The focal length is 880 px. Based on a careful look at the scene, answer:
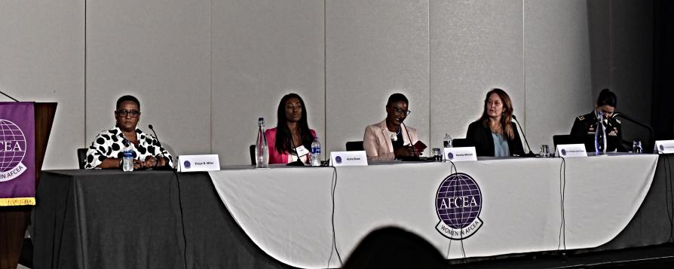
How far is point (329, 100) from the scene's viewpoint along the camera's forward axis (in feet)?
23.5

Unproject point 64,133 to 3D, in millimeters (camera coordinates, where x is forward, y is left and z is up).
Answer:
(6181, 1921, 5)

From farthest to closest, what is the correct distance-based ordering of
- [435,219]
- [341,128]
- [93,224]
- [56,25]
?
[341,128]
[56,25]
[435,219]
[93,224]

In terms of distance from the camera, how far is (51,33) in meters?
6.10

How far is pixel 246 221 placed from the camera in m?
4.16

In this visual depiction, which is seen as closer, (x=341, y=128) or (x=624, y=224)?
(x=624, y=224)

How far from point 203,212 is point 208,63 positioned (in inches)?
108

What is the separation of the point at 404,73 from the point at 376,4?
2.06 feet

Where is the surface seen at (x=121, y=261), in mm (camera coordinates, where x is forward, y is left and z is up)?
(3904, 956, -566)

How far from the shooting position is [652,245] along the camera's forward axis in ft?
17.5

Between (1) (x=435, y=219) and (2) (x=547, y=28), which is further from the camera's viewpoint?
(2) (x=547, y=28)

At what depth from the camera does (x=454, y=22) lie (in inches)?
303

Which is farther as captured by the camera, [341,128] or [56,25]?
[341,128]

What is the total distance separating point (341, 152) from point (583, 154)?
60.7 inches

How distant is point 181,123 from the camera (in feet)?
21.6

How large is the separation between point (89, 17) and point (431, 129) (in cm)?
303

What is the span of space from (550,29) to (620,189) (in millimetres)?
3209

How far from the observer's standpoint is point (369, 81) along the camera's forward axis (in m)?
7.30

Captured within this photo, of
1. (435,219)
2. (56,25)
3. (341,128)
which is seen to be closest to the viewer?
(435,219)

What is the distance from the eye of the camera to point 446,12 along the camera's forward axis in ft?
25.1

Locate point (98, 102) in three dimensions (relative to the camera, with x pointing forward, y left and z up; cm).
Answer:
(627, 171, 23)

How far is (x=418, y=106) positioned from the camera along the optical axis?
7.54 meters

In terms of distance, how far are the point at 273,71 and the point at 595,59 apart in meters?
3.22
